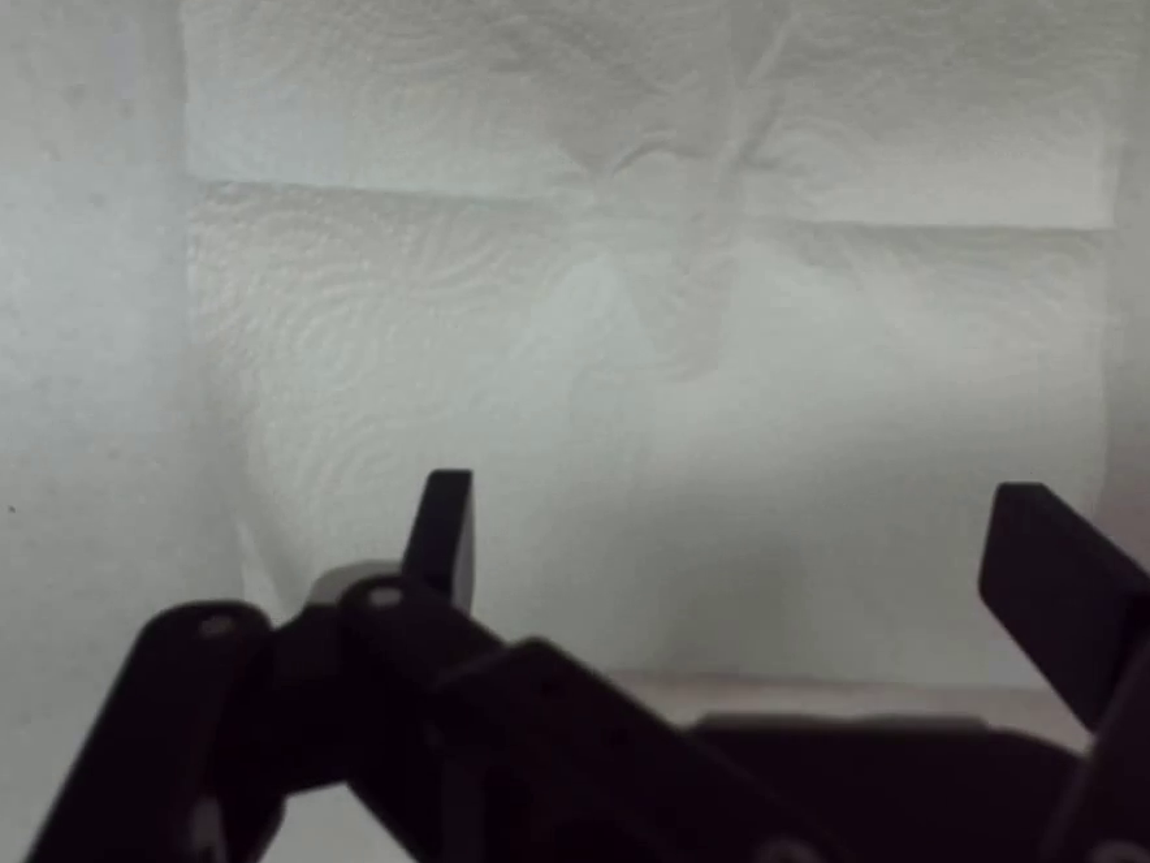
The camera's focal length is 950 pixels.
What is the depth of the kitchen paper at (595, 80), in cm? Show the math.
Physical size ≈ 22.3 cm
Endpoints: (187, 80), (1127, 80)
Apparent size = 1127 - 187 = 940 px
Depth = focal length · physical size / apparent size = 950 · 22.3 / 940 = 22.5 cm
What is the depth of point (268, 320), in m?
0.25
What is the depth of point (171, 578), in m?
0.28
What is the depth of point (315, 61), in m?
0.23
